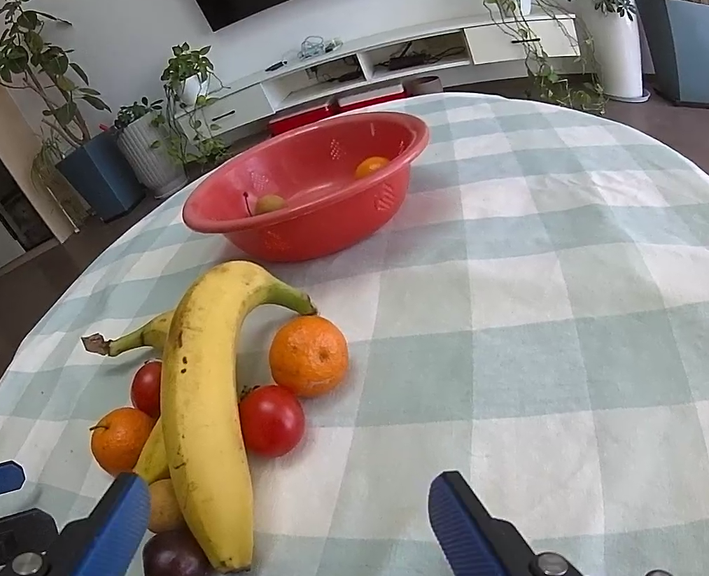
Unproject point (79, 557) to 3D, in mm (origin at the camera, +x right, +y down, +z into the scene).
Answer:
(-53, 52, 59)

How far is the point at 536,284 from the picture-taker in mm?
216

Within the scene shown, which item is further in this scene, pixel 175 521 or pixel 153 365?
pixel 153 365

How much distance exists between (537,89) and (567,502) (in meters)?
1.949

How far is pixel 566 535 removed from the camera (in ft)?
0.382

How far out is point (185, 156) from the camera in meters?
2.105

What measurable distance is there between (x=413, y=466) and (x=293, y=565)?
6.1 centimetres

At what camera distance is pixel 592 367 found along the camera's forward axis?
16.6 centimetres

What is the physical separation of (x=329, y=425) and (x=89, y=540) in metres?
0.129

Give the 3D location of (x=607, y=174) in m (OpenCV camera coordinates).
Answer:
(0.197, -0.095, 0.283)

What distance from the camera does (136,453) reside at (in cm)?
18.0

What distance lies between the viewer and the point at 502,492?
137 millimetres

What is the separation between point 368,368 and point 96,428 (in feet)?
0.469

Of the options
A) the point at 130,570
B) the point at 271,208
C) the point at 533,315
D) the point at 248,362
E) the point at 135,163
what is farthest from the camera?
the point at 135,163

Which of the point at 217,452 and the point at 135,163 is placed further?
the point at 135,163

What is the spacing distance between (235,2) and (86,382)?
7.284 feet

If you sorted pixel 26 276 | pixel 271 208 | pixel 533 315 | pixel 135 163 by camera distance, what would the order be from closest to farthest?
pixel 533 315 < pixel 271 208 < pixel 135 163 < pixel 26 276

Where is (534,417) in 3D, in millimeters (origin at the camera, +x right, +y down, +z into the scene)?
(75, 49, 158)

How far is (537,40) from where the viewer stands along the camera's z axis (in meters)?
1.491

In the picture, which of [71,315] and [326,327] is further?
[71,315]

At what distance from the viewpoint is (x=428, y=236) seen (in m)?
0.278

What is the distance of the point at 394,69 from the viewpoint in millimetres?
1860

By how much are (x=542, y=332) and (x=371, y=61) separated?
2.074 metres
